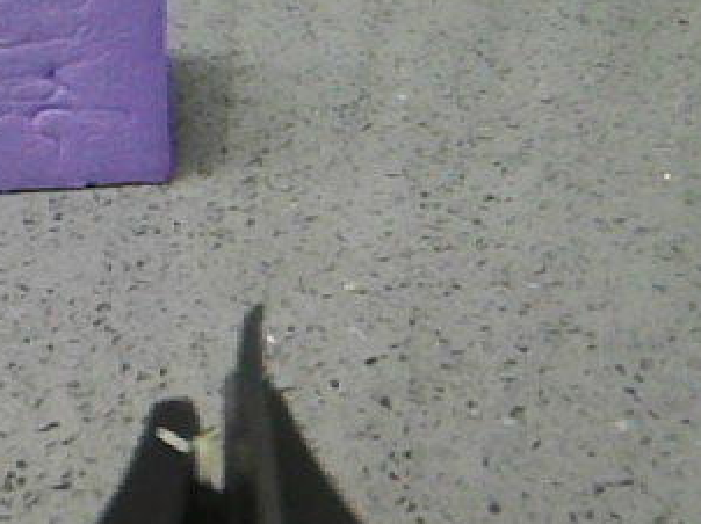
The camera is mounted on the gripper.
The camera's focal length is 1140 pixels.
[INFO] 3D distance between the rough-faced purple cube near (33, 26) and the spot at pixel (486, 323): 114 mm.
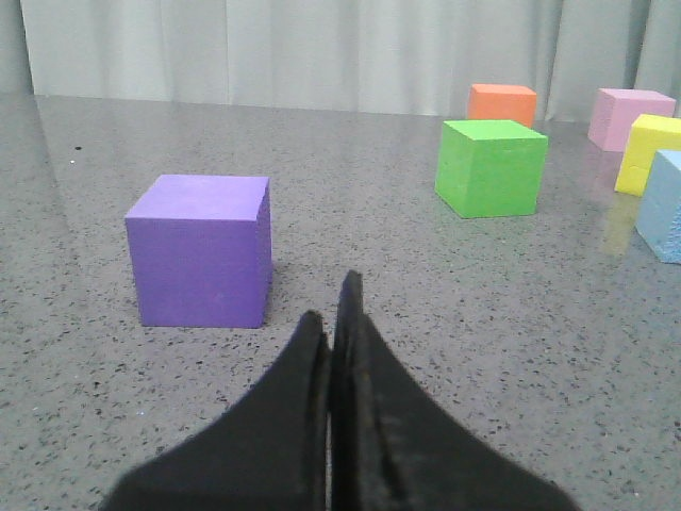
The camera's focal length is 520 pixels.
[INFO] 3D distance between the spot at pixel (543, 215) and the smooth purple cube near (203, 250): 279 mm.
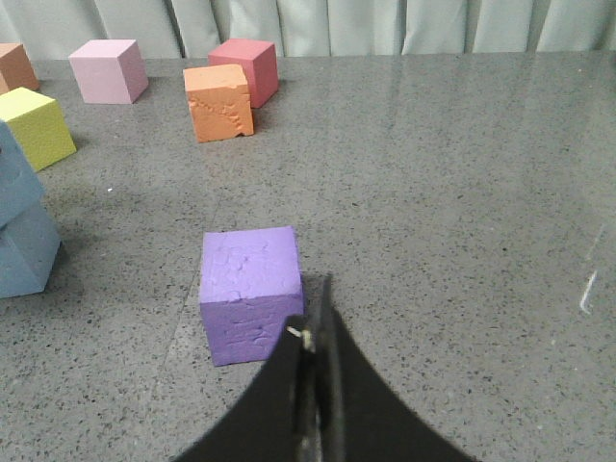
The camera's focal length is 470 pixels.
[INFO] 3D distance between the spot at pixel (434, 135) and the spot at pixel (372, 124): 70 mm.
